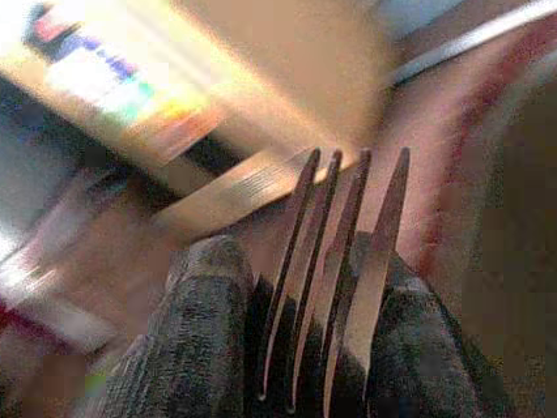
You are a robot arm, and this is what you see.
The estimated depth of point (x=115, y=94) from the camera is 32.9 cm.
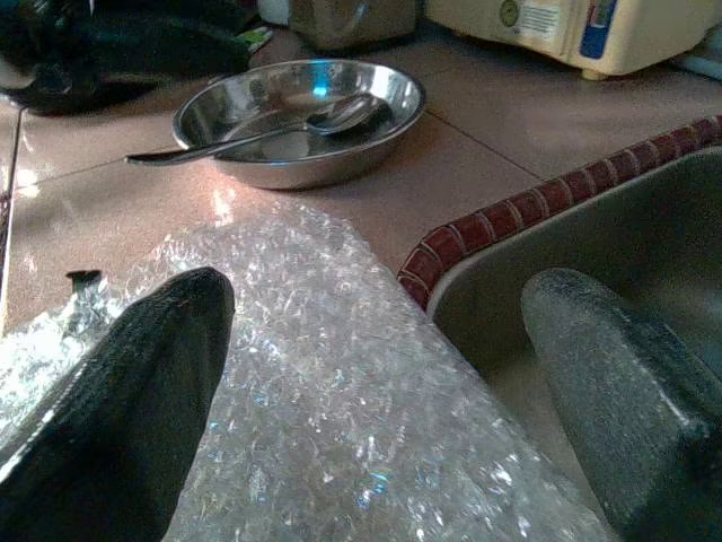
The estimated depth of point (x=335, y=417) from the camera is 13.2 cm.
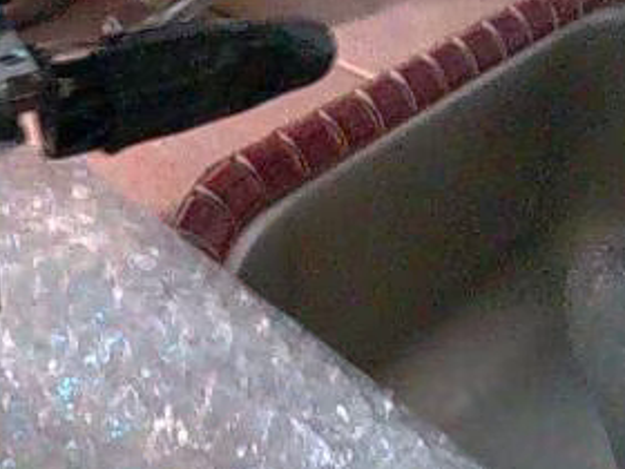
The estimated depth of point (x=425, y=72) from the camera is 34.5 cm.
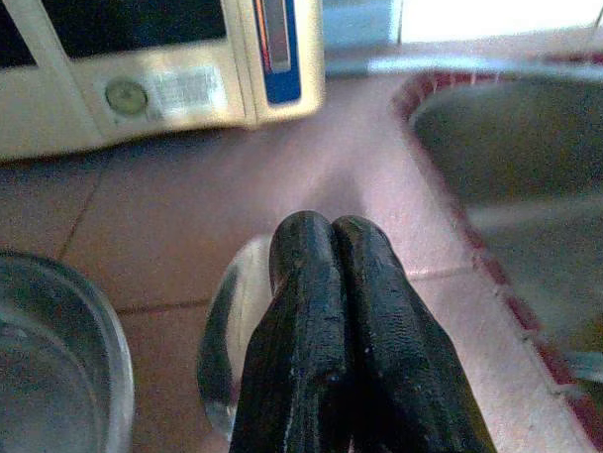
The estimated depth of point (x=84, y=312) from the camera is 12.6 cm.
